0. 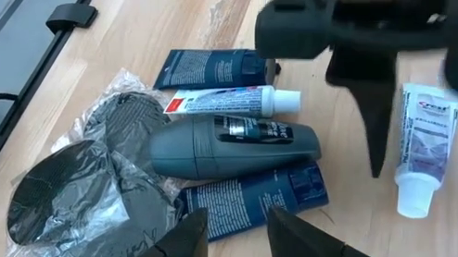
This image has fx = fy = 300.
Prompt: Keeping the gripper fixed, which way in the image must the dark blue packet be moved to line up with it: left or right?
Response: Left

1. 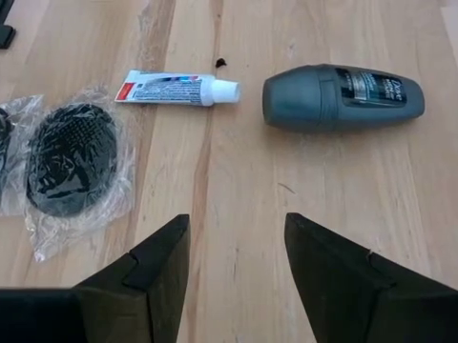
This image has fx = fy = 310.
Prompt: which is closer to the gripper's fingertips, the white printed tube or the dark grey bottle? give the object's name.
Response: The dark grey bottle

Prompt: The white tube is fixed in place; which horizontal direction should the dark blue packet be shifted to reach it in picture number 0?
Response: Right

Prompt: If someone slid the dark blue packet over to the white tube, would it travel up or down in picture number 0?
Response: Up

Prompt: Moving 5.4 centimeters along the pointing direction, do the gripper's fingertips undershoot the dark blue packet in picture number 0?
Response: Yes

